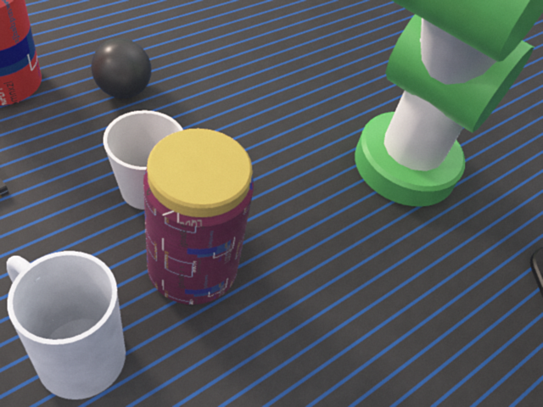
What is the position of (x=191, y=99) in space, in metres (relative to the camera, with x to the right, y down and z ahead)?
(-0.096, -0.125, 0.681)

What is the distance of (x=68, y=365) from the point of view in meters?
0.398

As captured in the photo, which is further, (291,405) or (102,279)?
(291,405)

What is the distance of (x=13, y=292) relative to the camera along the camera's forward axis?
38.6cm

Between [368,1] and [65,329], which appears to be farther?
[368,1]

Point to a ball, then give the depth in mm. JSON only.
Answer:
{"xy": [120, 68], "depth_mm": 615}

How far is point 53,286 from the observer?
1.426ft

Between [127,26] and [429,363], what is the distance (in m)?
0.554

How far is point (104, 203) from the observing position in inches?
22.54

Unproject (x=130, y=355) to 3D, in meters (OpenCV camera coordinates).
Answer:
(-0.120, 0.130, 0.483)

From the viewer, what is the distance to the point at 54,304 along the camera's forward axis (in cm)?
45.5

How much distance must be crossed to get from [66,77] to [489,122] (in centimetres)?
53.2

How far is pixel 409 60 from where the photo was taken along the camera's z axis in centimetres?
52.5

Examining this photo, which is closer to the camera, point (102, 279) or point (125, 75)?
point (102, 279)

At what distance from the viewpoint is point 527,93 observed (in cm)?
78.7

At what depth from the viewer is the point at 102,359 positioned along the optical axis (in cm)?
41.8

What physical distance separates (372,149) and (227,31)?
0.930ft

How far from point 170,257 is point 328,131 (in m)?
0.303
